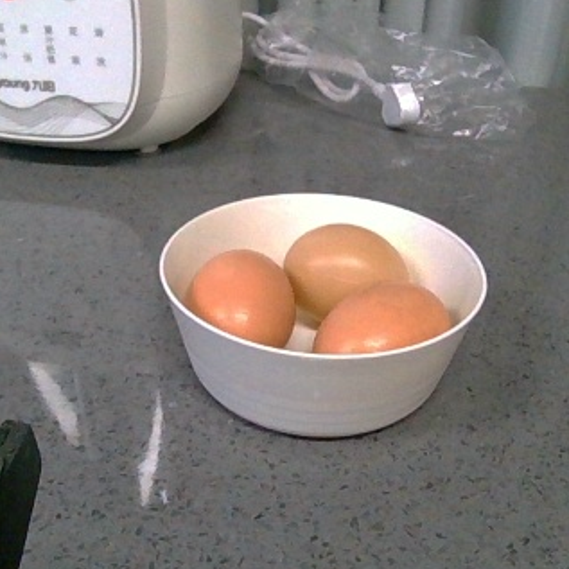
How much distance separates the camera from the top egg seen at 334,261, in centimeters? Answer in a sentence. The top egg seen at 334,261 sits 27.9 centimeters from the camera.
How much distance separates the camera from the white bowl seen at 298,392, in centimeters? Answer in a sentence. The white bowl seen at 298,392 sits 22.7 centimeters from the camera.
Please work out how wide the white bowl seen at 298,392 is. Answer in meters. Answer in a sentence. The physical width of the white bowl seen at 298,392 comes out to 0.105 meters.
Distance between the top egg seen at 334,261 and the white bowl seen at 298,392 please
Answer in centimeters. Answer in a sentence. Measured point to point, the top egg seen at 334,261 and the white bowl seen at 298,392 are 6.9 centimeters apart.
